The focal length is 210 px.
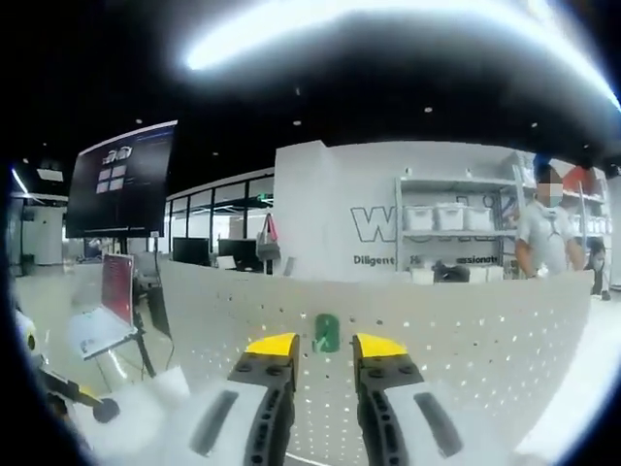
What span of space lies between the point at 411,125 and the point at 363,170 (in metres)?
0.934

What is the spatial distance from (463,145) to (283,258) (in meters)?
3.069

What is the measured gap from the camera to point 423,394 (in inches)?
1.83

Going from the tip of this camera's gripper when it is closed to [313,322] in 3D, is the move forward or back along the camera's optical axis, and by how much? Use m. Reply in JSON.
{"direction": "forward", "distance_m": 0.070}

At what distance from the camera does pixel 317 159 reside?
107.26 inches

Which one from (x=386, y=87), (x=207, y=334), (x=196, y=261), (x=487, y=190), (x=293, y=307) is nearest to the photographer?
(x=293, y=307)

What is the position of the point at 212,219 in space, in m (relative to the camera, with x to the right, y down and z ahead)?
(-2.600, -0.438, 4.288)

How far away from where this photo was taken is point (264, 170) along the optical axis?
374.7 centimetres

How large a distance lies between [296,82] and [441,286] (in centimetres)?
227.9

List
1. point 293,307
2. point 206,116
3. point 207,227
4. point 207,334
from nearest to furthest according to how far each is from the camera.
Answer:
point 293,307, point 207,334, point 206,116, point 207,227

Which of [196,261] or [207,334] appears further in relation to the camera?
[196,261]

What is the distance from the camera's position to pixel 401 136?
2.475 m

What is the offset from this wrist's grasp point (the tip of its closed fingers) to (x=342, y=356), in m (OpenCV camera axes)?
(0.008, 0.067, 0.060)

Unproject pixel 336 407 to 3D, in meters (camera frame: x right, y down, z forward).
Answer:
(0.016, 0.206, 0.188)

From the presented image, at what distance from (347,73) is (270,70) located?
0.768 metres

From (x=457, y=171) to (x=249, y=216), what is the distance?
12.279 feet

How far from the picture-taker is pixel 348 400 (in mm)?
184

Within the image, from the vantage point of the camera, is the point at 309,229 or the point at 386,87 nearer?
the point at 386,87

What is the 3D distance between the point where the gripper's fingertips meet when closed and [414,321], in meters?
0.085

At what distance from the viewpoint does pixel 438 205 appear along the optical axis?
1818 millimetres

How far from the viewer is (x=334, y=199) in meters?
2.784

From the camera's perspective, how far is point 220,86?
1.589m

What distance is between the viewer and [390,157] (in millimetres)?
2558

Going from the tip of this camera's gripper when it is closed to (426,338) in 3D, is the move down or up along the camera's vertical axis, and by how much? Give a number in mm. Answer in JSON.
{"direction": "down", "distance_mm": 39}

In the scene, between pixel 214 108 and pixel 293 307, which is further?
pixel 214 108

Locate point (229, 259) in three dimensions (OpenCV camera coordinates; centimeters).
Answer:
(-133.9, 30.0, 270.8)

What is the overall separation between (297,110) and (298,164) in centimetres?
85.1
